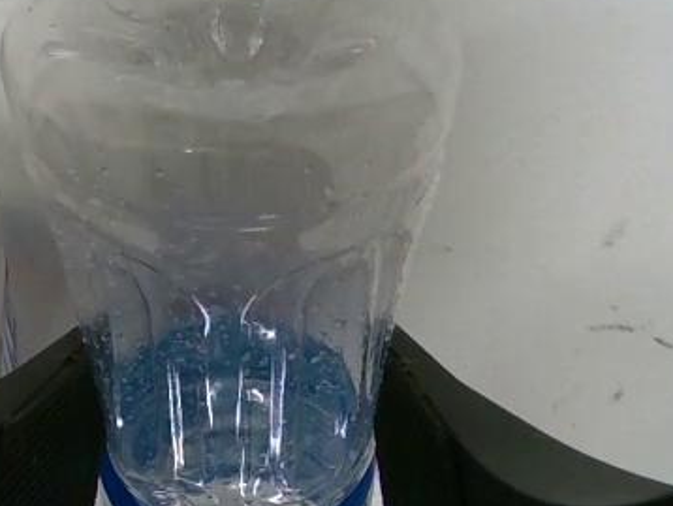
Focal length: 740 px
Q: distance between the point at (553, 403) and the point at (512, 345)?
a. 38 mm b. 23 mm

a

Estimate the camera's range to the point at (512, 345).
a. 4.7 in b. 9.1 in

b

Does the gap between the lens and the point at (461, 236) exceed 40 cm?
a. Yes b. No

b

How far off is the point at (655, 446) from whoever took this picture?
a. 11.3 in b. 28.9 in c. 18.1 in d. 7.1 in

a

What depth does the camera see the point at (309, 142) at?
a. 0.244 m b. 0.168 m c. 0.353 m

b

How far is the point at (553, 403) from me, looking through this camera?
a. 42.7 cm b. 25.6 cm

b

